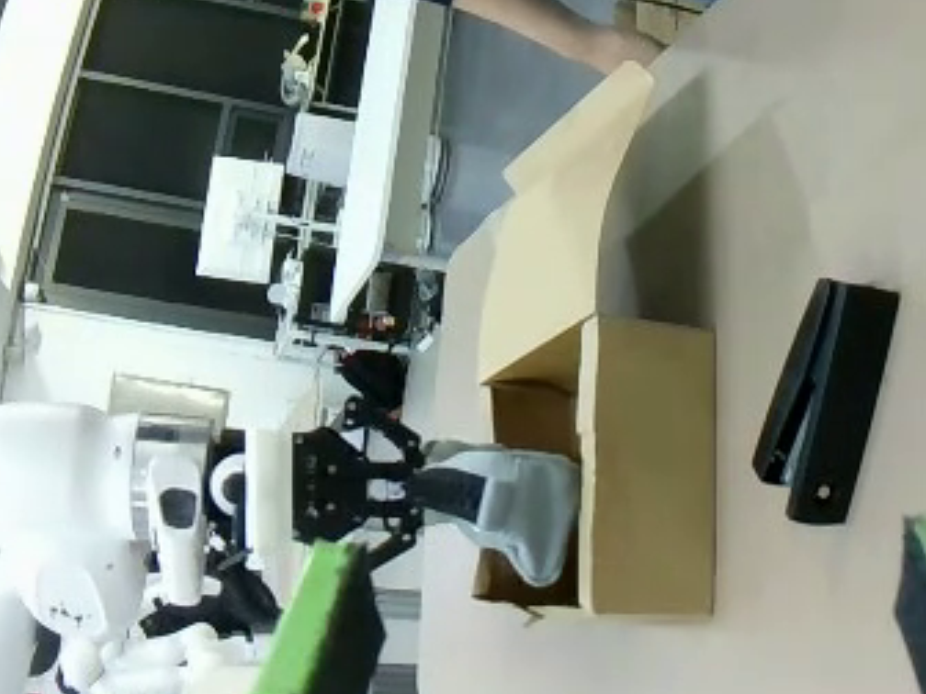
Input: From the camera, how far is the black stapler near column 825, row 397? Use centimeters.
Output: Around 46.7cm.
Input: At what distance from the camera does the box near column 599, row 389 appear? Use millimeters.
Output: Around 593mm.
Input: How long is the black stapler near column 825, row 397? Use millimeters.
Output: Around 118mm.
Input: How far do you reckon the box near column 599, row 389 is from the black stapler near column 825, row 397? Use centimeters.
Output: Around 16.6cm.
